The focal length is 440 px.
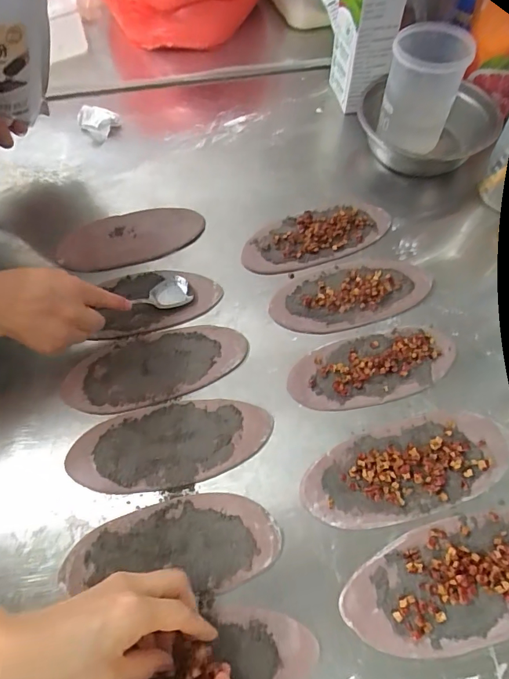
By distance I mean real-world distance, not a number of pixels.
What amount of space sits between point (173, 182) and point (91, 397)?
32.2 centimetres

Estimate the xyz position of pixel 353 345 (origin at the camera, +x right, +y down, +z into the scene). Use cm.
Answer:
(11.1, 0.6, 49.3)

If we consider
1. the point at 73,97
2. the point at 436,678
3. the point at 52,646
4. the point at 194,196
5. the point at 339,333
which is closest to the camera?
the point at 52,646

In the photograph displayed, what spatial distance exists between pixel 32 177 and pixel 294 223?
391mm

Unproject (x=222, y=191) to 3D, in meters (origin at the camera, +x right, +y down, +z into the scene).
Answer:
(-0.043, -0.203, 0.600)

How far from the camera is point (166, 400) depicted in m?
0.470

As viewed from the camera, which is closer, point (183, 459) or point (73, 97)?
point (183, 459)

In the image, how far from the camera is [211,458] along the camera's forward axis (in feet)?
1.438

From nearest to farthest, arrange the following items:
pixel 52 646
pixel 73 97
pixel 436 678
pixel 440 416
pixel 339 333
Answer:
pixel 52 646
pixel 436 678
pixel 440 416
pixel 339 333
pixel 73 97

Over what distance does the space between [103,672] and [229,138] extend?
2.085 ft

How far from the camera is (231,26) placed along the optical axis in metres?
0.795

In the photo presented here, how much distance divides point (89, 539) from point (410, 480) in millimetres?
301

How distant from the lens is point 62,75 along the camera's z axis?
727 millimetres

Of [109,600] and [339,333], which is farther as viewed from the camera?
[339,333]

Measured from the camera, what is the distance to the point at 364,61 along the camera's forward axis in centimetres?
61.1

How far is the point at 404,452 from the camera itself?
429 mm

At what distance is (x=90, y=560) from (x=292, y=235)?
1.357 ft

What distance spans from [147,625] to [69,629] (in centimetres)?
5.1

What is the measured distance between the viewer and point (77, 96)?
0.723 metres

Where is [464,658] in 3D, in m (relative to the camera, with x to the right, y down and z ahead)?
(0.168, 0.255, 0.364)

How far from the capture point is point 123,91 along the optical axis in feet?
2.344

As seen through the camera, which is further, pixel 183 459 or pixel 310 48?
pixel 310 48

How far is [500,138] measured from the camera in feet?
1.813
